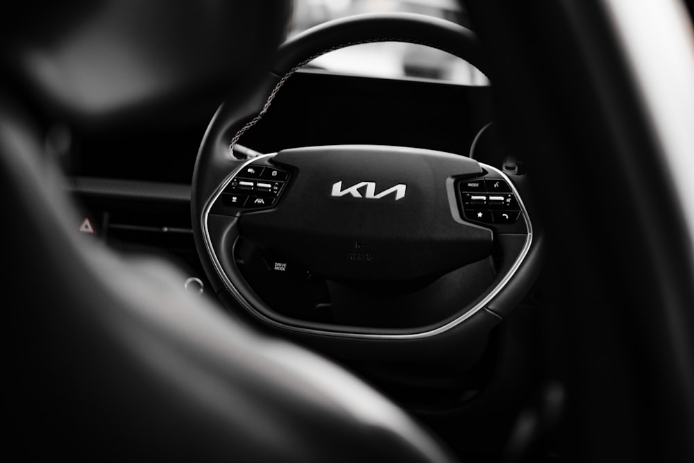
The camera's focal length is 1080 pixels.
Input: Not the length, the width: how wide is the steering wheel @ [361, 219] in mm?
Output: 372
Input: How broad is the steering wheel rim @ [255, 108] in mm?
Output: 351
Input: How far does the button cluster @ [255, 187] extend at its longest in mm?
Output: 78
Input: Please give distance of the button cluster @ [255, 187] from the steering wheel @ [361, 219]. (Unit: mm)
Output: 130
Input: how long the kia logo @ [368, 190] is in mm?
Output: 76
